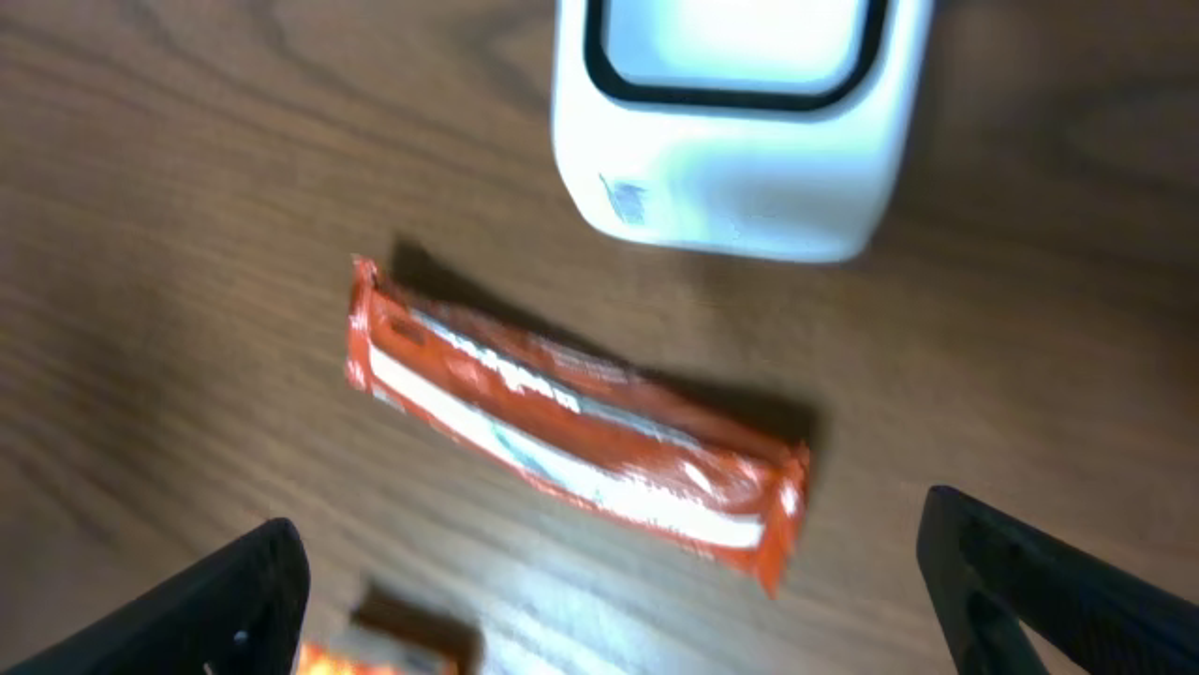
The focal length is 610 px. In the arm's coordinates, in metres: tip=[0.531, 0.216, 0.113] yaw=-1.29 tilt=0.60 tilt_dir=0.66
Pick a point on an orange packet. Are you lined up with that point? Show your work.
Orange packet: pixel (596, 434)
Where the gripper would land if lowered straight down: (669, 489)
Gap right in the image ≈ -0.023 m
Gap up in the image ≈ 0.016 m
Image right, in the arm's axes = (cos(yaw), sin(yaw)) = (cos(-1.29), sin(-1.29)) = (0.277, -0.961)
Image up, in the arm's axes = (-sin(yaw), cos(yaw)) = (0.961, 0.277)
Move = gap right * image right + gap up * image up = -0.023 * (0.277, -0.961) + 0.016 * (0.961, 0.277) = (0.009, 0.027) m
Target = tip + move = (0.531, 0.216) + (0.009, 0.027) = (0.540, 0.243) m
Distance to move = sqrt(0.009^2 + 0.027^2) = 0.028 m
Lined up (within 0.02 m)? 0.028 >= 0.02, so no
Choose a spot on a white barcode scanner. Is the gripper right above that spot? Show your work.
White barcode scanner: pixel (735, 100)
Where the gripper would land if lowered straight down: (669, 489)
Gap right in the image ≈ 0.022 m
Gap up in the image ≈ 0.096 m
Image right, in the arm's axes = (cos(yaw), sin(yaw)) = (cos(-1.29), sin(-1.29)) = (0.277, -0.961)
Image up, in the arm's axes = (-sin(yaw), cos(yaw)) = (0.961, 0.277)
Move = gap right * image right + gap up * image up = 0.022 * (0.277, -0.961) + 0.096 * (0.961, 0.277) = (0.098, 0.005) m
Target = tip + move = (0.531, 0.216) + (0.098, 0.005) = (0.629, 0.221) m
Distance to move = sqrt(0.098^2 + 0.005^2) = 0.098 m
Lined up (within 0.02 m)? 0.098 >= 0.02, so no
